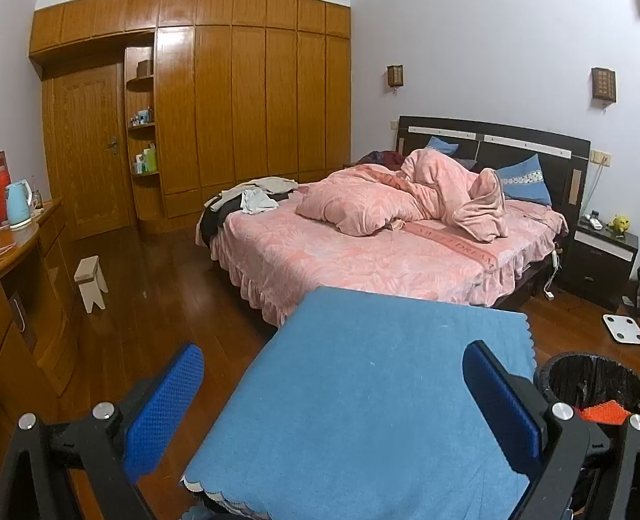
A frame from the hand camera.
Can you tell me which is farther away, point <175, 28> or point <209, 374>?
Point <175, 28>
Can you tell me which is farther away, point <325, 324> or point <494, 37>?
Point <494, 37>
Can you tell me which is farther away, point <211, 124> or point <518, 58>?
Point <211, 124>
camera to point <423, 115> distance pls
Answer in cm. Say it as you would aloud.
Two hundred eighty-five centimetres
